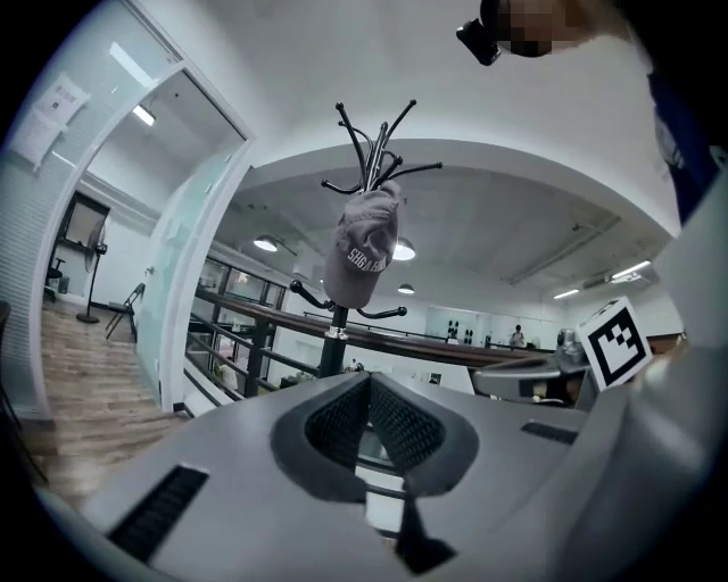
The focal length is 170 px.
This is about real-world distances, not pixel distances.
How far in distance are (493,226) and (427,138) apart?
319.0 cm

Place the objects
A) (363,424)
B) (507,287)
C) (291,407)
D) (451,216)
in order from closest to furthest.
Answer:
(291,407)
(363,424)
(451,216)
(507,287)

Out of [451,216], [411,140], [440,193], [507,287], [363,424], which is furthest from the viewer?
[507,287]

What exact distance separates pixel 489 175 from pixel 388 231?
3.014 metres

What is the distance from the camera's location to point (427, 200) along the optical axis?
2.841m

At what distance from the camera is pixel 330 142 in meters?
1.001

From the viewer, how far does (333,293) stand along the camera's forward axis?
0.343m

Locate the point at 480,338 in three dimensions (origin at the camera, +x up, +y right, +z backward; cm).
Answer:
(-179.2, 427.5, -562.8)

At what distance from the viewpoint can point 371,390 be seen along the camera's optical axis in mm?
99

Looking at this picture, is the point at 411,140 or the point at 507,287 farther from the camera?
the point at 507,287

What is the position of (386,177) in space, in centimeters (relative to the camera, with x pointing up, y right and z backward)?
(27.2, 4.7, -36.8)

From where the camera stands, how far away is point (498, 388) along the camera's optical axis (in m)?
0.141

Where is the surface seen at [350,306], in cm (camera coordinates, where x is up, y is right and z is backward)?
(-3.3, -3.2, -35.4)

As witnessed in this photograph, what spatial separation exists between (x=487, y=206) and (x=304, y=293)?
3.604 meters

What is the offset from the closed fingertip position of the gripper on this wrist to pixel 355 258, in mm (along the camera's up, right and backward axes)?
(110, -27, -190)

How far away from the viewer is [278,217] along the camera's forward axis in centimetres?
373.9

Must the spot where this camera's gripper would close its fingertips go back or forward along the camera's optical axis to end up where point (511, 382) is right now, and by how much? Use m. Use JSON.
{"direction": "forward", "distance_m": 0.021}

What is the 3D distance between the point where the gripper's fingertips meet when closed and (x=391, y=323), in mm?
6104

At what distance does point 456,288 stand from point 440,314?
120.4 cm

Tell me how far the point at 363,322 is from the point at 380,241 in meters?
5.856

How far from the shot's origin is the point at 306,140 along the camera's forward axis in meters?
1.089

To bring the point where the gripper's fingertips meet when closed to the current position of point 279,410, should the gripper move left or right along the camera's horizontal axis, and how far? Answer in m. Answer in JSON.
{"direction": "left", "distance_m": 0.045}

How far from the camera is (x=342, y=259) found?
315 millimetres

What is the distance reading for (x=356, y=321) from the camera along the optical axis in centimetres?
601.8

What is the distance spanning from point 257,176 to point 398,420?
78.09 inches

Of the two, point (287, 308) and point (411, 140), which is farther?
point (287, 308)

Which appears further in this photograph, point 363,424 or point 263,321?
point 263,321
